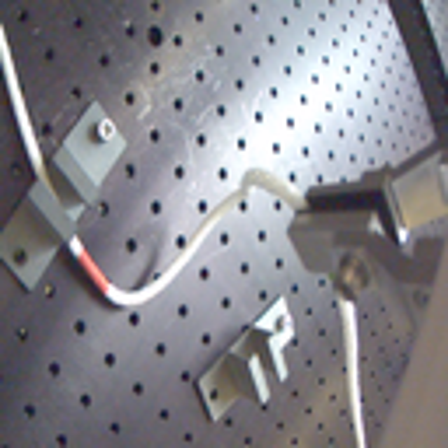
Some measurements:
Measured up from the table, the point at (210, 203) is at 0.0 cm.
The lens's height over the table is 21.6 cm.
